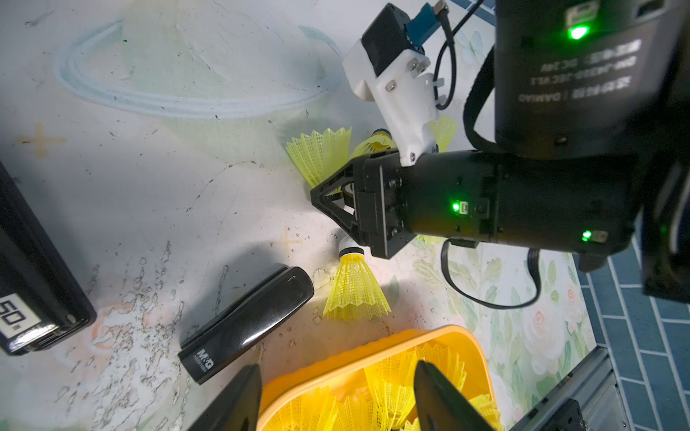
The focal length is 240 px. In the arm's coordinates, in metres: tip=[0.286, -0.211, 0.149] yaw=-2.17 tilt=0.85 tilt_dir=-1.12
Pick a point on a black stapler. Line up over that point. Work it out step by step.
Black stapler: pixel (247, 321)
Where the gripper would land: (273, 332)
Gap right in the picture: about -0.019 m
Gap up in the picture: about 0.008 m
Picture right, in the arm's axes = (cos(yaw), sin(yaw)) = (cos(-2.17), sin(-2.17)) = (-0.564, -0.826)
Picture up, in the arm's axes = (-sin(yaw), cos(yaw)) = (0.826, -0.564)
Move = gap right * picture right + gap up * picture up = -0.019 * (-0.564, -0.826) + 0.008 * (0.826, -0.564) = (0.017, 0.011) m
Target = tip + move = (0.286, -0.211) + (0.017, 0.011) = (0.303, -0.200) m
Length of the move = sqrt(0.017^2 + 0.011^2) = 0.02025 m
Already lined up (within 0.02 m)? 0.02025 >= 0.02, so no
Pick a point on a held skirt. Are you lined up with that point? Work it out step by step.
Held skirt: pixel (320, 157)
Where the gripper would land: (273, 332)
Gap right in the picture: about 0.041 m
Gap up in the picture: about 0.149 m
Picture right, in the arm's axes = (cos(yaw), sin(yaw)) = (cos(-2.17), sin(-2.17)) = (-0.564, -0.826)
Picture up, in the arm's axes = (-sin(yaw), cos(yaw)) = (0.826, -0.564)
Move = gap right * picture right + gap up * picture up = 0.041 * (-0.564, -0.826) + 0.149 * (0.826, -0.564) = (0.100, -0.118) m
Target = tip + move = (0.286, -0.211) + (0.100, -0.118) = (0.386, -0.329) m
Length of the move = sqrt(0.100^2 + (-0.118)^2) = 0.155 m
Lined up (within 0.02 m)? 0.155 >= 0.02, so no
